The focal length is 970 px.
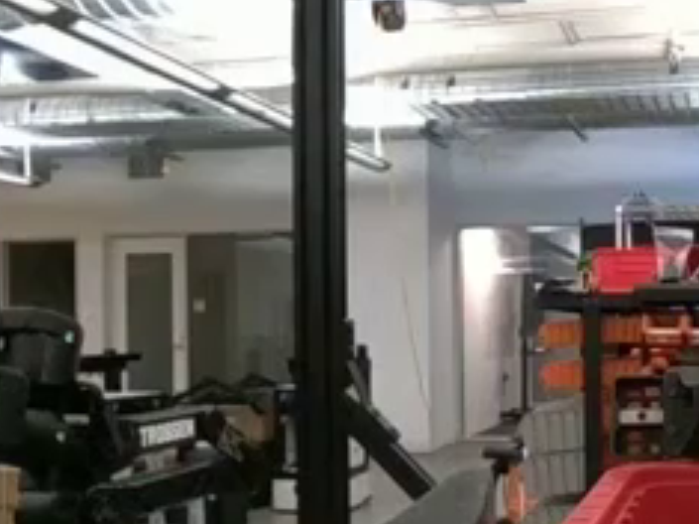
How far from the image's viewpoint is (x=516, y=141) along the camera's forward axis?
5338 mm

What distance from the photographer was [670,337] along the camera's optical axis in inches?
90.58

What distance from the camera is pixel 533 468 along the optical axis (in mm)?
2843

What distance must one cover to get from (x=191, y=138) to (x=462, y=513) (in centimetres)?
573.8

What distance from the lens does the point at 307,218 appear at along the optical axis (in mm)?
818

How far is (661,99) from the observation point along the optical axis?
185.59 inches

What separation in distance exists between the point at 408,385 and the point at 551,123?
165.0cm

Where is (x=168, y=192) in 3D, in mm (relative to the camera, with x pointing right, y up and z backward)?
(-967, 375, -5752)

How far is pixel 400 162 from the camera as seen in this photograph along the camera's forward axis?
5.574 m

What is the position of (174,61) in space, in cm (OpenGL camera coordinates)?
(-75.1, 89.2, -469.0)

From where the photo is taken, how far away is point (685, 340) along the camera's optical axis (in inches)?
88.77

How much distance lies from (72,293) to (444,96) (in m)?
2.354

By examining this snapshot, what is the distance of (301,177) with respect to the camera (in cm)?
82.5

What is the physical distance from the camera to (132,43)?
180.99 inches

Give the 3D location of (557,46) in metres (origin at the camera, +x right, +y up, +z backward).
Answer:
(1.035, 1.066, -4.760)

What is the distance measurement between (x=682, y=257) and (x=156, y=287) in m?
3.866

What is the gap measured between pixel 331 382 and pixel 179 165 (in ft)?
16.642
